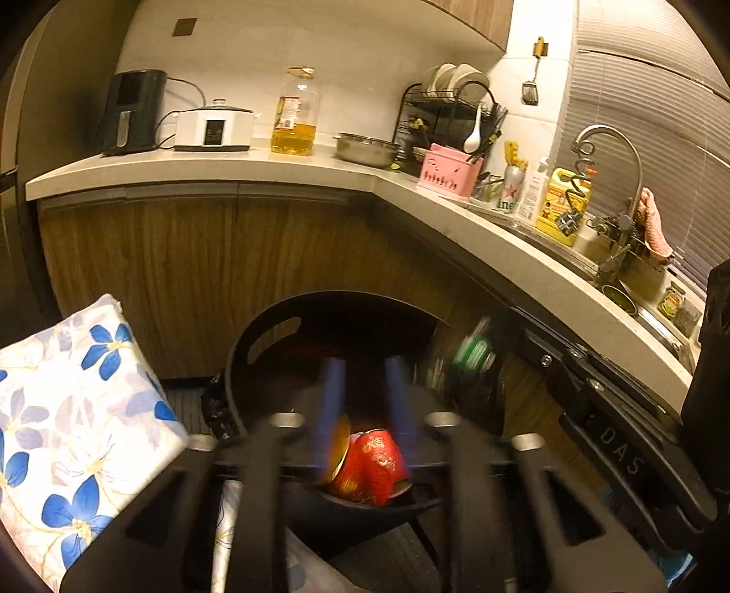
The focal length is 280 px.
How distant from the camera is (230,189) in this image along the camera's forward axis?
1.876ft

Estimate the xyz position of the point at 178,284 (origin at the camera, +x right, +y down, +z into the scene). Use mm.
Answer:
(-487, -37, 629)

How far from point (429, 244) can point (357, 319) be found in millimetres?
307

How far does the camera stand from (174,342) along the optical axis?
707 millimetres

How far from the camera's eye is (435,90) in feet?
2.876

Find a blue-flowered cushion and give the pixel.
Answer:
(69, 411)

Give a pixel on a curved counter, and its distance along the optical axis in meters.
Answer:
(525,256), 0.328 meters

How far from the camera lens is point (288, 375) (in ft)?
0.958

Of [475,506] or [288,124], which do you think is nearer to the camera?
[475,506]

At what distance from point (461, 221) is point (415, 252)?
6.85 inches

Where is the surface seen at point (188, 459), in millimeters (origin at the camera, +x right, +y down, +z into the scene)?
(-48, 45, 58)

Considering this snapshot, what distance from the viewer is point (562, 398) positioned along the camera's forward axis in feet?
0.268

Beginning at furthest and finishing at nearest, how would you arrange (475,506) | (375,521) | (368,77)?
(368,77), (375,521), (475,506)

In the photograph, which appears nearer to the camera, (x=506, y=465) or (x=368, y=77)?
(x=506, y=465)

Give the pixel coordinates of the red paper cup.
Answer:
(372,465)

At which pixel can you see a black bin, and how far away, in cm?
(247, 347), 21.5 cm

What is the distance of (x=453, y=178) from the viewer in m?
0.677

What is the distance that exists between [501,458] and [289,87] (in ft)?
3.523

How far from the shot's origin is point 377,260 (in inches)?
29.22

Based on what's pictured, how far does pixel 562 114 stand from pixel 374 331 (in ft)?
3.393

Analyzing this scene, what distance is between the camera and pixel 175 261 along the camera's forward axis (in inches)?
23.42
